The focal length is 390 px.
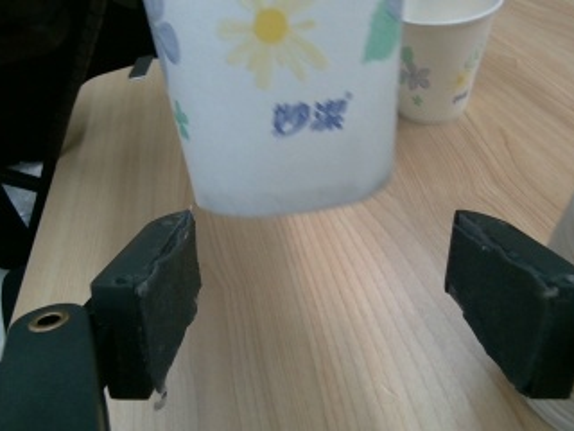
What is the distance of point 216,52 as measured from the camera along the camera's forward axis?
0.255ft

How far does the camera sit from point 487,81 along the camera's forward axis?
0.314 metres

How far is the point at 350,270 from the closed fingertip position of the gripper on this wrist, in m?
0.115

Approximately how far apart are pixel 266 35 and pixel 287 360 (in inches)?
6.32

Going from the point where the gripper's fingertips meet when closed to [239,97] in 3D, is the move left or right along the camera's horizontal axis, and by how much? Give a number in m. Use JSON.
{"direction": "left", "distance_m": 0.020}

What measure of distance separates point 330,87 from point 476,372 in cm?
15.6

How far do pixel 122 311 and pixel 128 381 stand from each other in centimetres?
1.5

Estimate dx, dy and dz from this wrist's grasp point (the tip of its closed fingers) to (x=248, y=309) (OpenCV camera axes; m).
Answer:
(-0.031, 0.044, 0.105)

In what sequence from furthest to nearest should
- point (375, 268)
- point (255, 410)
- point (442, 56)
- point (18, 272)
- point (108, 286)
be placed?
point (18, 272), point (442, 56), point (375, 268), point (255, 410), point (108, 286)

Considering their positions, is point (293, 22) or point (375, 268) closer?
point (293, 22)

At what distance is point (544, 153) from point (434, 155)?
0.224 ft

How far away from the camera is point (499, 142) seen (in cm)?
26.7

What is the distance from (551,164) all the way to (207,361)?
0.241 metres

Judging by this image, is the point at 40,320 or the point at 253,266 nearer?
the point at 40,320

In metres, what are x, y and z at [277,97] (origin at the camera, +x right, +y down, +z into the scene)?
(-0.002, -0.024, 0.080)

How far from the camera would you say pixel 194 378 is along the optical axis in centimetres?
19.7

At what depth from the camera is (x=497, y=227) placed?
89mm

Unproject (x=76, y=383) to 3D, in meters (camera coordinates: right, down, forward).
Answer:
(-0.029, 0.023, 0.053)

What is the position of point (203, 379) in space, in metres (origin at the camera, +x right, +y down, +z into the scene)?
(-0.042, 0.083, 0.196)

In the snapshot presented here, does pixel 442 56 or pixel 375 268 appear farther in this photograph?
pixel 442 56

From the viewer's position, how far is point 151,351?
71 millimetres

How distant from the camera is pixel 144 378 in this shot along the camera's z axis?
7.1 centimetres

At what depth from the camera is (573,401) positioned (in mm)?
127

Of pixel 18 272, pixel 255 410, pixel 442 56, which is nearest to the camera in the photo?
pixel 255 410

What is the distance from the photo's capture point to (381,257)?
0.732 feet

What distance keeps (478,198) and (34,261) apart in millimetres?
304

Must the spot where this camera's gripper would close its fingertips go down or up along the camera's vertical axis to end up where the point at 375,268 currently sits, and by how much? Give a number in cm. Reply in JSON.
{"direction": "down", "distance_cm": 2.1}
